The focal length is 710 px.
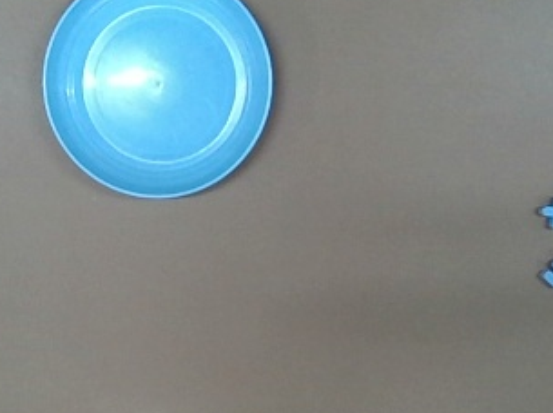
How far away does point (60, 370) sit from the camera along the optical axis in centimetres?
65.0

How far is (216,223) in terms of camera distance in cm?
64.2

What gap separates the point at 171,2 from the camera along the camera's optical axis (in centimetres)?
60.5

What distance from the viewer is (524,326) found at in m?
0.67

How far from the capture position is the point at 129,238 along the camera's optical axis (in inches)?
25.17

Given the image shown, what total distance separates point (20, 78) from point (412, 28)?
13.87 inches

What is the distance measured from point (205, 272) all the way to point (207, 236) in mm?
34

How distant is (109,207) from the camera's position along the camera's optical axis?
0.64 meters

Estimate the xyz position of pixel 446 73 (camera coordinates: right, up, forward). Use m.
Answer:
(0.149, 0.118, 0.639)

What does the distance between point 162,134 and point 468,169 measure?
0.28 meters

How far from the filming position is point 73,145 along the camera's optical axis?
0.61 m

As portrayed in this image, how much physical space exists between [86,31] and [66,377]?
0.32 m

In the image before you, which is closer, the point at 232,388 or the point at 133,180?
the point at 133,180

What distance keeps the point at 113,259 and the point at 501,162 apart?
36.3 centimetres

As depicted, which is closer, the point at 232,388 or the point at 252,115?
the point at 252,115

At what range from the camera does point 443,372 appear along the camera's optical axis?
2.202 ft

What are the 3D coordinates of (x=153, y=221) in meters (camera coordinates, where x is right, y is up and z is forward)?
(-0.114, -0.014, 0.639)

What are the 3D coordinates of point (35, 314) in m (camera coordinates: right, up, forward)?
(-0.227, -0.102, 0.643)

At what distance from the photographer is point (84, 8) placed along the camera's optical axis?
595 millimetres

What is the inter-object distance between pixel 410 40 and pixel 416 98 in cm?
5.1

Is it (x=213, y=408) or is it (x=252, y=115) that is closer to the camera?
(x=252, y=115)
